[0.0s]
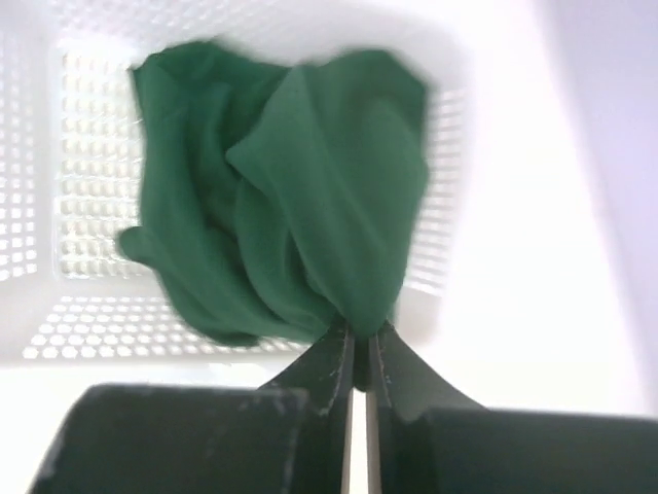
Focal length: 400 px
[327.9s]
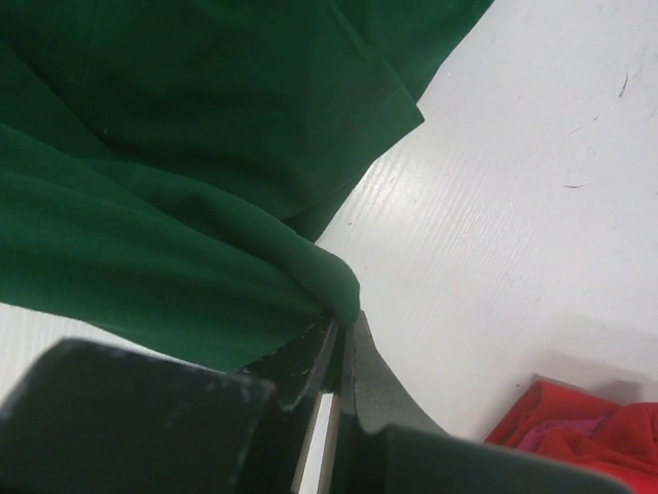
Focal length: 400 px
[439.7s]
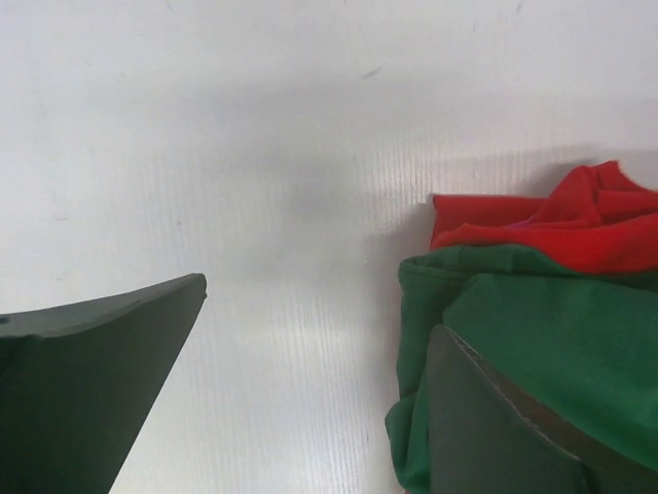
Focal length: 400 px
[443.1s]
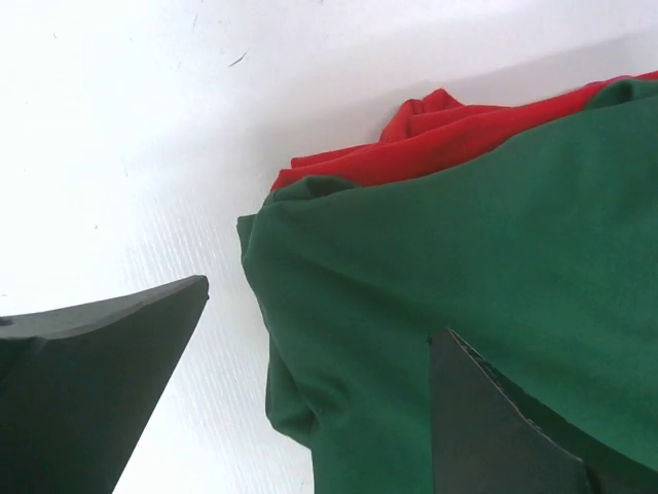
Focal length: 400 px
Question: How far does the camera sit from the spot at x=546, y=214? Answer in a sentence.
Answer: The distance from the camera to the spot at x=546, y=214 comes out to 20.0cm.

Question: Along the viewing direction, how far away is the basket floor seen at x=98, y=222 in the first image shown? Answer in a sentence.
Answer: The estimated depth of the basket floor seen at x=98, y=222 in the first image shown from the camera is 33.6cm.

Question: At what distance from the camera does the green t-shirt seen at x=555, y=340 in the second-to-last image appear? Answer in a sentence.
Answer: From where the picture was taken, the green t-shirt seen at x=555, y=340 in the second-to-last image is about 19.5cm away.

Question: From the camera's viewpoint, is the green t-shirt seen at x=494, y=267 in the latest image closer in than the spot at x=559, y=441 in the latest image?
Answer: no

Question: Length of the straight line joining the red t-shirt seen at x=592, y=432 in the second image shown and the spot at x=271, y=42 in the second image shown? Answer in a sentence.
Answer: The red t-shirt seen at x=592, y=432 in the second image shown and the spot at x=271, y=42 in the second image shown sit about 37.8cm from each other.

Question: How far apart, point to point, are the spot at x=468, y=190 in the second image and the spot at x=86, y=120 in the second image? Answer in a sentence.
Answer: Measured in 3D, the distance from the spot at x=468, y=190 in the second image to the spot at x=86, y=120 in the second image is 25.3cm.

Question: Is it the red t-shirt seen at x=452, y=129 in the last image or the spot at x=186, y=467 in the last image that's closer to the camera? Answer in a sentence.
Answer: Looking at the red t-shirt seen at x=452, y=129 in the last image and the spot at x=186, y=467 in the last image, the camera sits closer to the red t-shirt seen at x=452, y=129 in the last image.

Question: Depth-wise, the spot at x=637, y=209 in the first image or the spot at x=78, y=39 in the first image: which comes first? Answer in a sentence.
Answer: For the spot at x=637, y=209 in the first image versus the spot at x=78, y=39 in the first image, closer to the camera is the spot at x=78, y=39 in the first image.

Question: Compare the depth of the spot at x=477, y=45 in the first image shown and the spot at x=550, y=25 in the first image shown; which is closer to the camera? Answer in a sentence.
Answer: Of the spot at x=477, y=45 in the first image shown and the spot at x=550, y=25 in the first image shown, the camera is closer to the spot at x=550, y=25 in the first image shown.

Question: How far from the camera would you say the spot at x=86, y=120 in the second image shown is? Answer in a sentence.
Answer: In camera coordinates, the spot at x=86, y=120 in the second image shown has a depth of 23.5cm.

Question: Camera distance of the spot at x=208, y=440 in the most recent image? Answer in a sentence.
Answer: The spot at x=208, y=440 in the most recent image appears at a camera distance of 31.4cm.

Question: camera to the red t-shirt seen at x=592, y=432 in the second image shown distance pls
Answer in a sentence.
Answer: From where the picture was taken, the red t-shirt seen at x=592, y=432 in the second image shown is about 32.4cm away.

